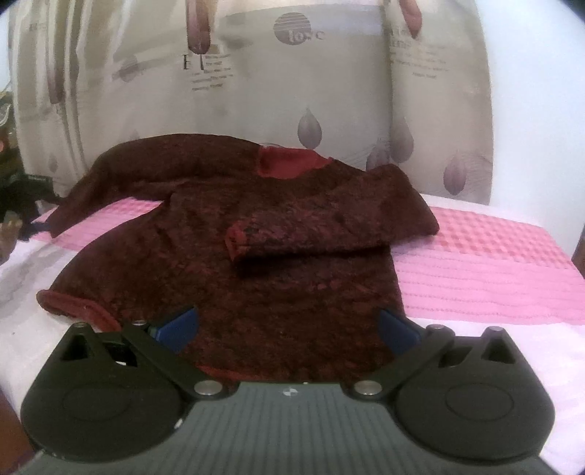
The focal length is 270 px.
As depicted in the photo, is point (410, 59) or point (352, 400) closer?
point (352, 400)

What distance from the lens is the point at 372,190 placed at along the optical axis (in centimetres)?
34.9

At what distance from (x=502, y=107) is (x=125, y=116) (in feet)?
3.031

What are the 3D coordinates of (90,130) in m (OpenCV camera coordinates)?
(-0.605, -0.350, 0.590)

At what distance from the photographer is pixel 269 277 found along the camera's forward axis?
264 millimetres

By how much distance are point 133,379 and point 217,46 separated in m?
0.612

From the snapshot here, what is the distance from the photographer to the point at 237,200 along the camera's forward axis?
413 mm

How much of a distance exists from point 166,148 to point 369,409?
612mm

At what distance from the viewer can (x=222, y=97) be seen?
515 mm

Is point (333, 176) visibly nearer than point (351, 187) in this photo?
No

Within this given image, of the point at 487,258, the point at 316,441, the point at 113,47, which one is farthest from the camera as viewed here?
the point at 113,47

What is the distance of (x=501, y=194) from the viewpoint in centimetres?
47.3

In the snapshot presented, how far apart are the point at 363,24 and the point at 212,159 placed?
0.411 meters

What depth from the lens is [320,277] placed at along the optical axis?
0.261 meters

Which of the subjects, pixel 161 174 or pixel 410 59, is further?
pixel 161 174

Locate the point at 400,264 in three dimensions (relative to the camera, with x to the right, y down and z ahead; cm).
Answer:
(13.0, 2.0, 31.3)

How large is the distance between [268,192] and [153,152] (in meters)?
0.305

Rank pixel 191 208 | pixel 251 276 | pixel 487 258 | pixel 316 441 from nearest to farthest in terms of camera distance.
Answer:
1. pixel 316 441
2. pixel 251 276
3. pixel 487 258
4. pixel 191 208

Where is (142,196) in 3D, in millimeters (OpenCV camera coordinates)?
(-335, -113, 532)

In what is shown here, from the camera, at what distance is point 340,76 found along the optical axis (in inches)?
17.59

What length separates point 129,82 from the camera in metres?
0.528

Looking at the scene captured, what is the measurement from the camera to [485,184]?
47.3 centimetres

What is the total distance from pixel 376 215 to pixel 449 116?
318mm
